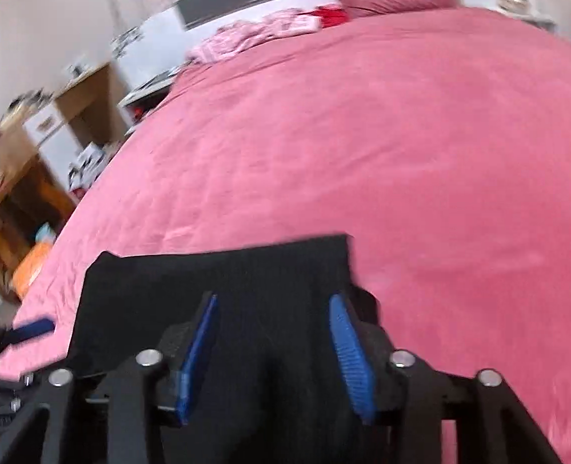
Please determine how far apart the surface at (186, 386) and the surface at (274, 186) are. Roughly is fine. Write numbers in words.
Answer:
thirty-four centimetres
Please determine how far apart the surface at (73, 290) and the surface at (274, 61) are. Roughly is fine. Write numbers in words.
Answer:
eighty-six centimetres
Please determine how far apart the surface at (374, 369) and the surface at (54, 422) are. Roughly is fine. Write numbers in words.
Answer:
eight centimetres
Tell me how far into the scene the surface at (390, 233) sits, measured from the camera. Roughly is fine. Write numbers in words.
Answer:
twenty-nine centimetres
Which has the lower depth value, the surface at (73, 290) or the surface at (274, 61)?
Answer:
the surface at (73, 290)
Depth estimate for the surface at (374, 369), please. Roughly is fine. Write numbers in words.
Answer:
eight centimetres
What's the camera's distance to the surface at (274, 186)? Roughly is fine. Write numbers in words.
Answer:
thirty-nine centimetres
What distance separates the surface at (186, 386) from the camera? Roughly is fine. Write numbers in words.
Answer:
seven centimetres
